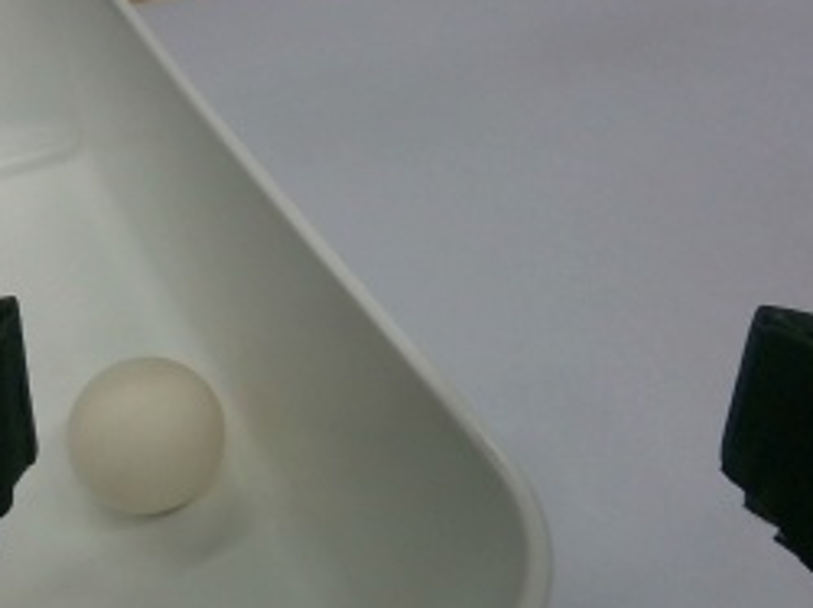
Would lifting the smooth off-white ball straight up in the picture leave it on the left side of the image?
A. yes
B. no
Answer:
A. yes
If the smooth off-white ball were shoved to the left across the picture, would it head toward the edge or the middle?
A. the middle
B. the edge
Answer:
B. the edge
